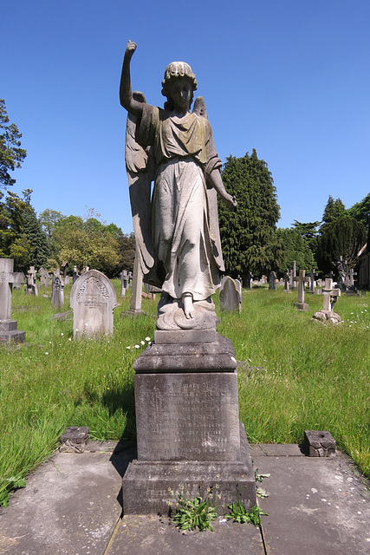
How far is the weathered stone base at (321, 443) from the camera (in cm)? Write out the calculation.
Endpoints: (304, 443), (335, 443)
Actual size ≈ 27.0 cm
Size in the image = 335 - 304 = 31 px
Focal length ≈ 370 px
Distance = focal length * actual size / size in the image = 370 * 27.0 / 31 = 322.3 cm
